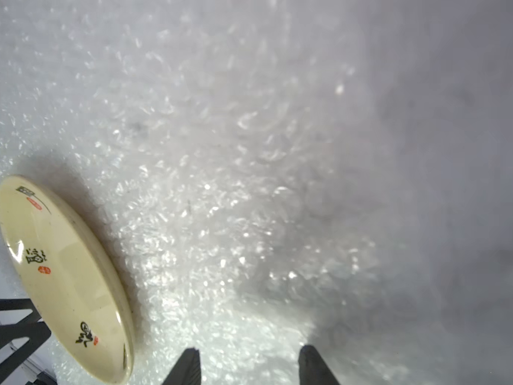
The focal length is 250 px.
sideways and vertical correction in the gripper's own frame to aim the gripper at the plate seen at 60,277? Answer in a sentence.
Move the gripper 0.146 m left and 0.037 m down.

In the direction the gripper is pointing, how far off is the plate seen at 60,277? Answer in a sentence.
It's 0.093 m.

